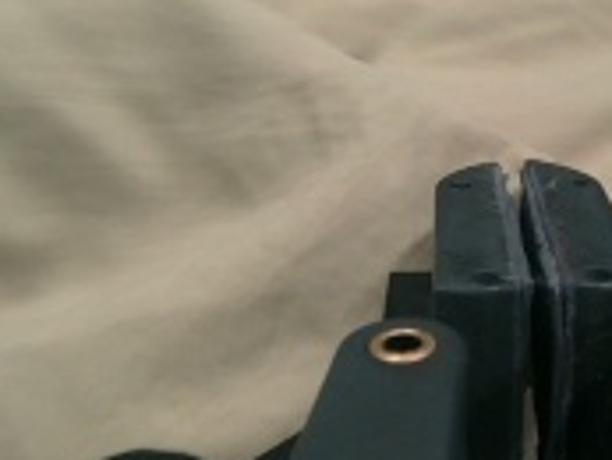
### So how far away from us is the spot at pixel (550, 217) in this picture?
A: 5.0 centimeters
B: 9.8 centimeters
B

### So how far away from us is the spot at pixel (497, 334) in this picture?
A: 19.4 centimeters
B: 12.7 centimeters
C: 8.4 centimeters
C

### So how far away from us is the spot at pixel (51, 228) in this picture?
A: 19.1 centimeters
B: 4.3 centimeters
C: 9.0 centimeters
A

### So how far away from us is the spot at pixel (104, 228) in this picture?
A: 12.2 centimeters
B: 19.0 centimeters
B

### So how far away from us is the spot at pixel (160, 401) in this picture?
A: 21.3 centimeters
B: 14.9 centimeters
B

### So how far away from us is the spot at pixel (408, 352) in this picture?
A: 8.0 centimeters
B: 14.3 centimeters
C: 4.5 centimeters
A

